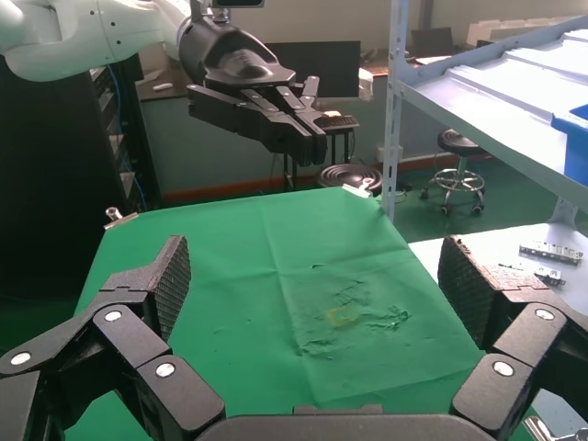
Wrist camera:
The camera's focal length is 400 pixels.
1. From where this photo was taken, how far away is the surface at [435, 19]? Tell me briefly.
Maybe 2.59m.
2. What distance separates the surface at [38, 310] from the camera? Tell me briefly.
Maybe 2.05m.
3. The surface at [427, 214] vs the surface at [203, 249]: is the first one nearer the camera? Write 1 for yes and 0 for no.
0
